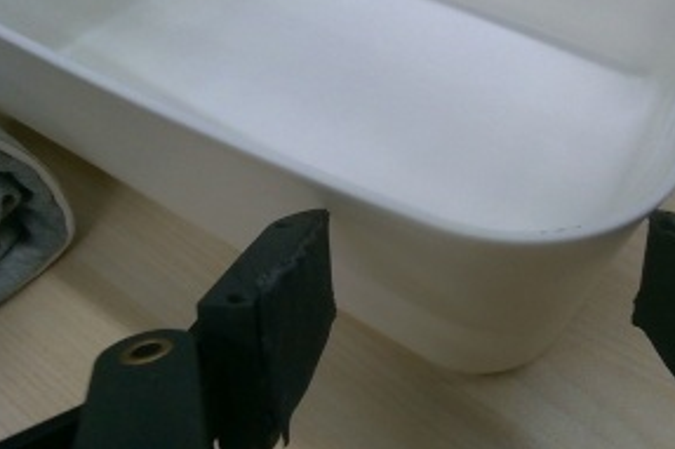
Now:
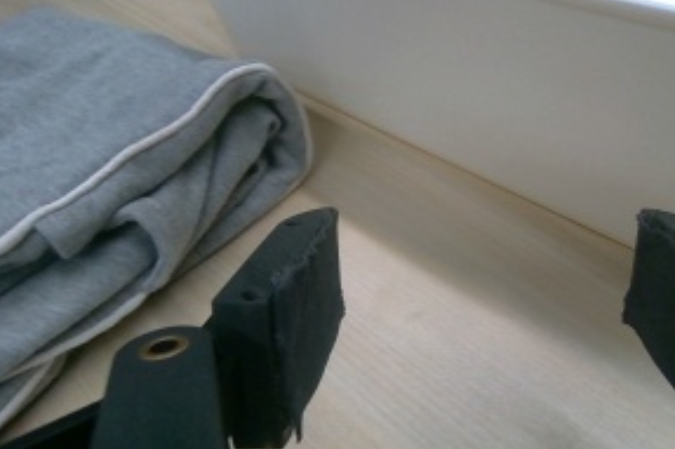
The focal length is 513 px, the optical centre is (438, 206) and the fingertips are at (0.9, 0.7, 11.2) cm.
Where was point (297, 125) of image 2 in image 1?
[44, 195]
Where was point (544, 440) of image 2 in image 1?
out of view
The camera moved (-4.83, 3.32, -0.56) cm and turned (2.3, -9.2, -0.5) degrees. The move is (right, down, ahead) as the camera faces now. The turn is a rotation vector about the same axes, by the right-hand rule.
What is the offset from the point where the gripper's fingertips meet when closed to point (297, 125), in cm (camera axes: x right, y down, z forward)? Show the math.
In image 1: (44, 195)
Lens distortion: small
Without the rotation = (44, 195) rotated by (-2.3, 9.2, 0.5) degrees = (162, 213)
Parallax in x = 162 - 297 = -135 px
Pixels from centre = 162 - 438 = -276 px
Depth = (focal length × move right - pixels from centre × move ahead) / parallax = (513 × (-4.83) - (-276) × (-0.56)) / (-135) = (-2477.79 - 154.56) / (-135) = -2632.35 / (-135) = 19.5 cm
Right of the camera = (x - centre x) × depth / focal length = (297 - 438) × 19.5 / 513 = -5.4 cm
Down from the camera = (y - centre y) × depth / focal length = (125 - 206) × 19.5 / 513 = -3.1 cm
From the fingertips = (right, down, depth) - fingertips = (-5.4, -3.1, 19.5) - (0.9, 0.7, 11.2) = (-6.3, -3.8, 8.3) cm
Between the fingers? no
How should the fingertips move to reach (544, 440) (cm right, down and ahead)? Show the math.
In image 1: out of view, so can't triangulate
Depth by eye ≈ 14.3 cm
Right of the camera = (x - centre x) × depth / focal length = (544 - 438) × 14.3 / 513 = 3.0 cm
Down from the camera = (y - centre y) × depth / focal length = (440 - 206) × 14.3 / 513 = 6.5 cm
From the fingertips = (right, down, depth) - fingertips = (3.0, 6.5, 14.3) - (0.9, 0.7, 11.2) = (2.1, 5.8, 3.1) cm
Between the fingers? no
